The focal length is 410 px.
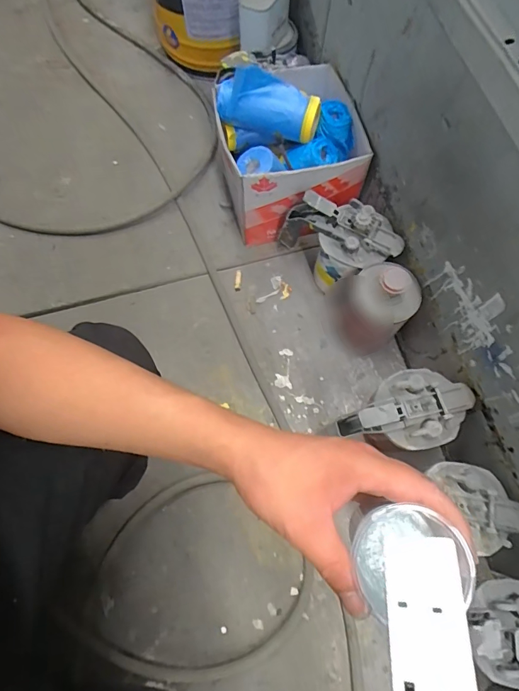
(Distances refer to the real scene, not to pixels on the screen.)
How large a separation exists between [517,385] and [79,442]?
0.46 m

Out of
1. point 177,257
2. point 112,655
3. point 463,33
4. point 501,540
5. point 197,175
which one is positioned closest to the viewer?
point 463,33

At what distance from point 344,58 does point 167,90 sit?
462 millimetres

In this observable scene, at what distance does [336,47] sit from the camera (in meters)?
0.67

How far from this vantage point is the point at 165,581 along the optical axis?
1.989 ft

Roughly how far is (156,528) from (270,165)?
57.8 cm

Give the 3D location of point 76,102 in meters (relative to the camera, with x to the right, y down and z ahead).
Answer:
(-0.397, -0.527, 0.899)

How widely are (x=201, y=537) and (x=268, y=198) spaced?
0.54m

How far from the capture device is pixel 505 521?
19.72 inches

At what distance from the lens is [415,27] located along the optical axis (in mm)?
474

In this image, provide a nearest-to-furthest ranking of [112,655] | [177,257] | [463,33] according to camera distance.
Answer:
1. [463,33]
2. [112,655]
3. [177,257]

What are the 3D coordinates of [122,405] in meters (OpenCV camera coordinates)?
(-0.094, 0.041, 0.284)

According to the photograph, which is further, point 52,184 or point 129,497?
point 52,184

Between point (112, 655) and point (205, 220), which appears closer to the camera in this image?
point (112, 655)

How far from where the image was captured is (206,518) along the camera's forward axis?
62.9 cm

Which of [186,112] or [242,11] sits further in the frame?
[186,112]

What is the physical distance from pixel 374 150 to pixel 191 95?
1.683 feet

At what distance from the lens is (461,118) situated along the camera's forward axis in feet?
1.45

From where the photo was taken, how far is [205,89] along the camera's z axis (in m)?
0.93

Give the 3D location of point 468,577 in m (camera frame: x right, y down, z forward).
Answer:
(0.116, 0.129, 0.230)

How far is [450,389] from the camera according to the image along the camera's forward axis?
21.89 inches

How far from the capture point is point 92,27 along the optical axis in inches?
41.70

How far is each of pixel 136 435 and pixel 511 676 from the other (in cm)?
49.4
